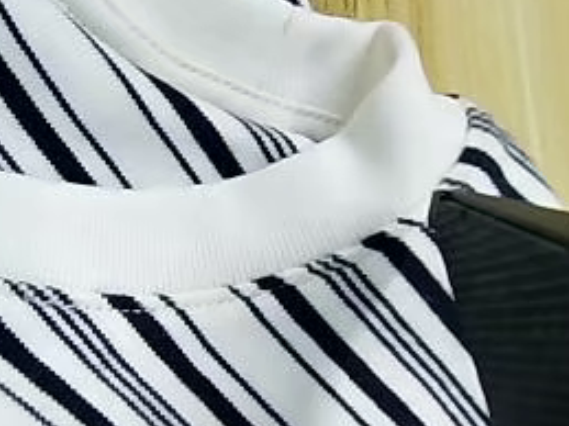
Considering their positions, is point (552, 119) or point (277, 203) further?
point (552, 119)

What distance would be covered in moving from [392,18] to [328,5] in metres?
0.017

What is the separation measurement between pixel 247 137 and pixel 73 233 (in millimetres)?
36

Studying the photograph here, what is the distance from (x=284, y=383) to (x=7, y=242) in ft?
0.169

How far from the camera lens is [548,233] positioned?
78 mm

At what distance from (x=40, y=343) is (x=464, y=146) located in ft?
0.294

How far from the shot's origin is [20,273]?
0.335 feet

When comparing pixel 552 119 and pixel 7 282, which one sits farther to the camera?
pixel 552 119

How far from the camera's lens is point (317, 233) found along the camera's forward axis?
117 mm

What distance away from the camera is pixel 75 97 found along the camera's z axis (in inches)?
4.33

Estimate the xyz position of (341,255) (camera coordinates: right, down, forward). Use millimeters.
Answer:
(9, 7, 118)

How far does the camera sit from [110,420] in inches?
4.10

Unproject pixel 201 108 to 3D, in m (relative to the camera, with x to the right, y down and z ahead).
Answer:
(-0.015, -0.019, 0.119)

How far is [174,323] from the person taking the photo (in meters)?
0.111

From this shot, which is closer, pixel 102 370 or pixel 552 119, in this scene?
pixel 102 370

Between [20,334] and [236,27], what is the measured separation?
66mm

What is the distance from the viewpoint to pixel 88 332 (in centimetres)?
10.5

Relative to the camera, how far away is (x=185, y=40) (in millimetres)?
118

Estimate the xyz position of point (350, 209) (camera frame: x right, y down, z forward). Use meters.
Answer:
(0.011, -0.001, 0.119)

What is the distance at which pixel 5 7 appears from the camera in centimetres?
10.6

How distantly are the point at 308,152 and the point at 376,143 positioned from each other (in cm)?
1.2
